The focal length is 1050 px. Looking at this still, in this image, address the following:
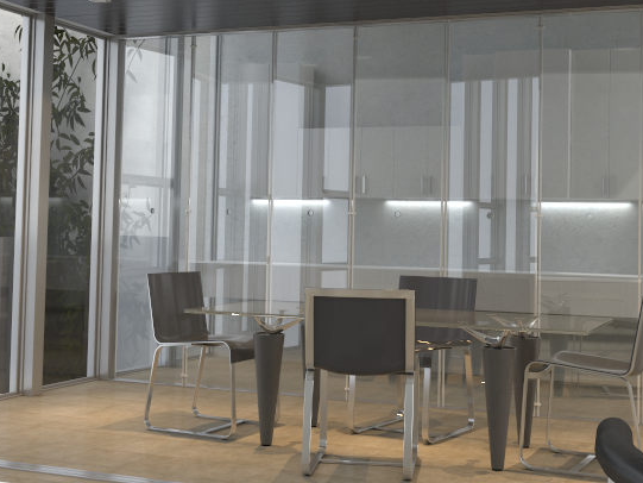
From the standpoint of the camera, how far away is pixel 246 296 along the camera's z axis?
25.8 ft

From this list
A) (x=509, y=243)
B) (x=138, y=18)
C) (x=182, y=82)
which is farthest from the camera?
(x=182, y=82)

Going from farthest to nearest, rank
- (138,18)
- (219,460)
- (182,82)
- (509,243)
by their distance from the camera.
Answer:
(182,82)
(138,18)
(509,243)
(219,460)

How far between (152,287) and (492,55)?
9.11 feet

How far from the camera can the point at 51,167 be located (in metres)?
7.77

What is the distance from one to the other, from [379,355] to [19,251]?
3364mm

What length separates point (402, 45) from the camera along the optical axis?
7377mm

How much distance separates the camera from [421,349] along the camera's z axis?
608 cm

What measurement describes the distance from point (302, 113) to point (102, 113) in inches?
67.3

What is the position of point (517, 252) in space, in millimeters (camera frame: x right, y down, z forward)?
(1313, 74, 7046)

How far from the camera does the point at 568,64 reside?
272 inches

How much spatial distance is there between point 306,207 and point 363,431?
6.31ft

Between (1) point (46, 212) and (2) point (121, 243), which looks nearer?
(1) point (46, 212)

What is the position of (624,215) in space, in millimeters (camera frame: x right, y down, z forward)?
(1968, -166, 6805)

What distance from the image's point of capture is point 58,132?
783 cm

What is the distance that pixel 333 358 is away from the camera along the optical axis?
5.22 metres

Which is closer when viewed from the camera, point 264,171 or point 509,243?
point 509,243

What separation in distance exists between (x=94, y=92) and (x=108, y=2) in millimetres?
1304

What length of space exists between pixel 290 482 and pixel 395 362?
757mm

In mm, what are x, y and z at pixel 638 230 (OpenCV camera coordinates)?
(2051, -73, 6778)

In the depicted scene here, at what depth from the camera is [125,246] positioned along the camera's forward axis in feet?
27.2

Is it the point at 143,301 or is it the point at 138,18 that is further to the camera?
the point at 143,301

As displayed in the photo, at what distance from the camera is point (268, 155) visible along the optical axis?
308 inches
